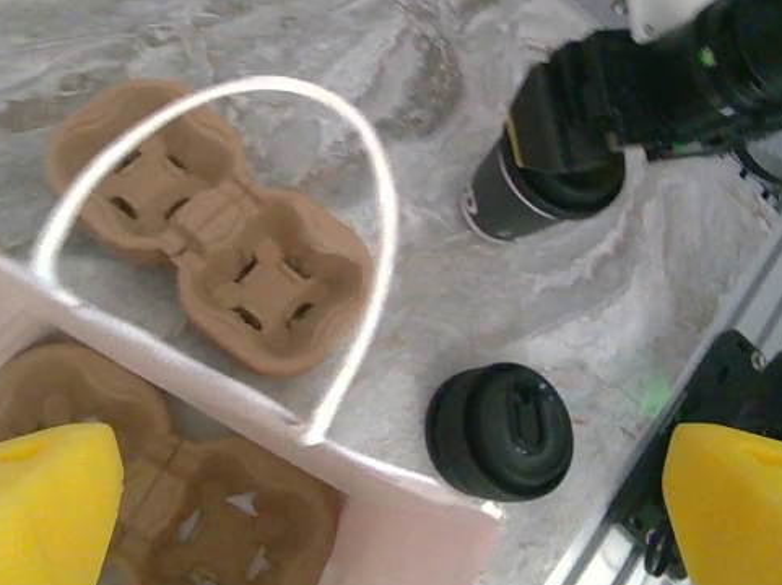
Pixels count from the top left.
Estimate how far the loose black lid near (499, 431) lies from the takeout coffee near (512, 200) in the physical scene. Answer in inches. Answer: The distance separating the takeout coffee and the loose black lid is roughly 5.9 inches.
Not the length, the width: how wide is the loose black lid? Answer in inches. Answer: The true width of the loose black lid is 3.9 inches.
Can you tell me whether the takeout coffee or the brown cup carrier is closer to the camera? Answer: Of the two, the takeout coffee and the brown cup carrier, the one nearest the camera is the brown cup carrier.
